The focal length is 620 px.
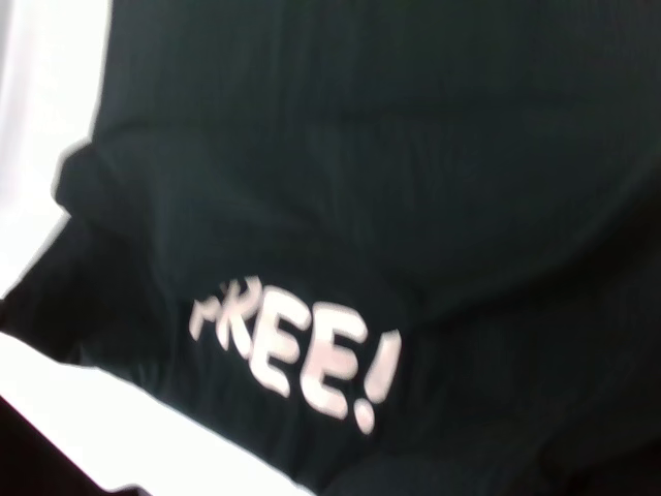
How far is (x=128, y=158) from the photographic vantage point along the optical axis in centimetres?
51.1

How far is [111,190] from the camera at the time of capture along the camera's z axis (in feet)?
1.75

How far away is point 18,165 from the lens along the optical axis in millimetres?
706

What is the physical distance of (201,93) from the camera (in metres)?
0.46

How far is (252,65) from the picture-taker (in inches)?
16.54

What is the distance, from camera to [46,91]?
67.0cm

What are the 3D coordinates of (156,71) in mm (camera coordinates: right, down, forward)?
(-144, -142, 503)

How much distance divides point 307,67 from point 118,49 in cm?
24.6

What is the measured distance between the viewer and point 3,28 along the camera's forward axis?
2.597ft

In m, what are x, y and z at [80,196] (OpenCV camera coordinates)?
(-0.228, -0.047, 0.559)

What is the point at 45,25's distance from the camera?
2.207 ft

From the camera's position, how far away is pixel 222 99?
44.1cm

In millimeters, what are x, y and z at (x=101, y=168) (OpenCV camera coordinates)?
(-203, -70, 544)
